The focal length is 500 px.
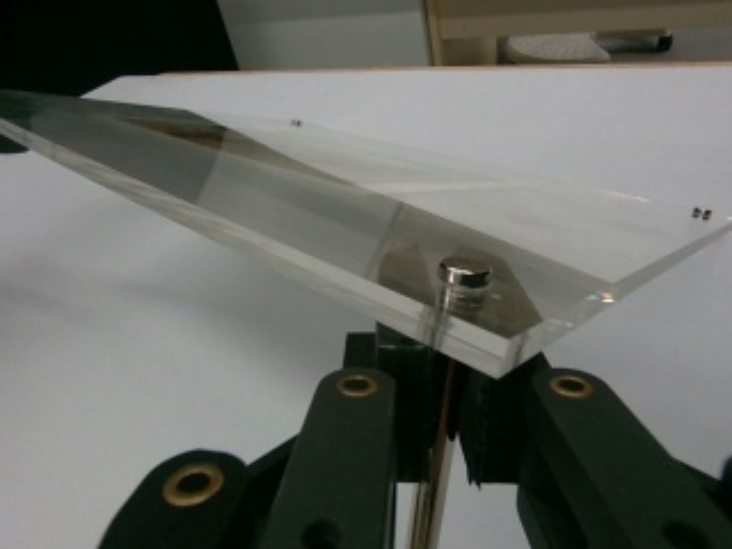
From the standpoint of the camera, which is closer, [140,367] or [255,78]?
[140,367]

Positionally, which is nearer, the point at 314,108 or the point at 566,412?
the point at 566,412

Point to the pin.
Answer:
[431,490]

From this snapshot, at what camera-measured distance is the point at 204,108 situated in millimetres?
522

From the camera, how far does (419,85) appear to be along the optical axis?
0.450 meters

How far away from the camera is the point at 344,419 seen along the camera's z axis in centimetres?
6.4

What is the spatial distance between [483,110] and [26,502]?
36.1cm

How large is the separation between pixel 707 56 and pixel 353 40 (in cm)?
128.6

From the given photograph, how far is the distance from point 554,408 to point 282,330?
0.192 metres

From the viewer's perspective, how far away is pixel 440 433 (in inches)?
3.33

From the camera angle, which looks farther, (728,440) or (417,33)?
(417,33)

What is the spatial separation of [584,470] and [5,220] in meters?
0.483

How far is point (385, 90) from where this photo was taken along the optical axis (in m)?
0.457

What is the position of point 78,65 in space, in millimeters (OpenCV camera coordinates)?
(-639, -468, 1136)

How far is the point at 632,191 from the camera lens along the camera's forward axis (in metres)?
0.267

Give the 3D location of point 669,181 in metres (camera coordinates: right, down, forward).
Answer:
(0.169, -0.052, 0.267)

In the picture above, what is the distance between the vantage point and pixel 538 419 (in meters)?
0.066

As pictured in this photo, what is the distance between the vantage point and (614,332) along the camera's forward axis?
0.201m
